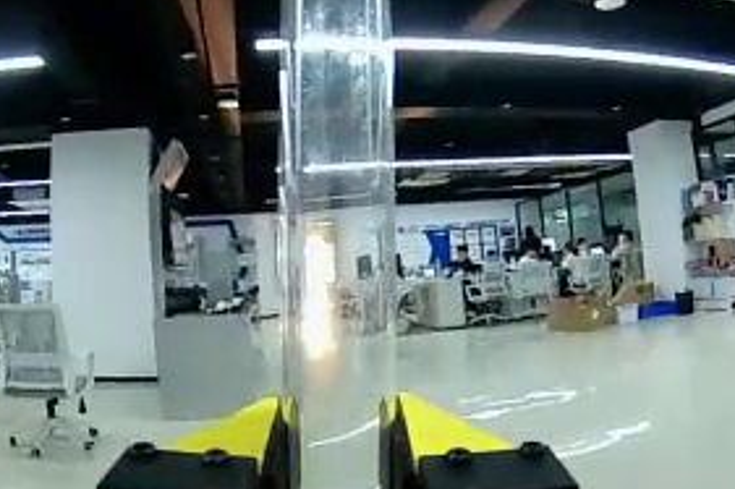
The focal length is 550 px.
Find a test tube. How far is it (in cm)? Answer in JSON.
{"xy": [338, 24], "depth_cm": 9.8}
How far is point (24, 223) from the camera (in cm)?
537.3
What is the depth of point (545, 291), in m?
6.00
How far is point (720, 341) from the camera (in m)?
3.97
